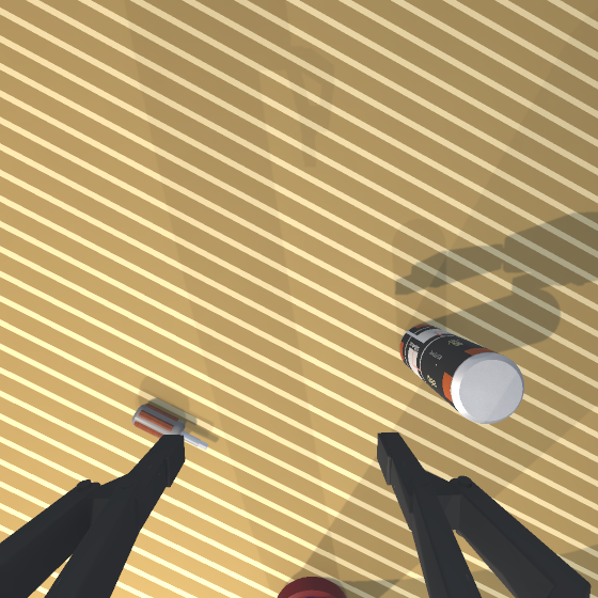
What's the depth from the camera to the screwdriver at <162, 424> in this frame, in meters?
about 0.357 m
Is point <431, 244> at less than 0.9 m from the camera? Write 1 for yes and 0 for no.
1
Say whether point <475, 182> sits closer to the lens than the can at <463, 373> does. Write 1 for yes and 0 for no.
0
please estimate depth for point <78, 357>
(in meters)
about 0.375 m
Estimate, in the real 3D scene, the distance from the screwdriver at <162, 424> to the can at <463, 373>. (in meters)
about 0.297 m
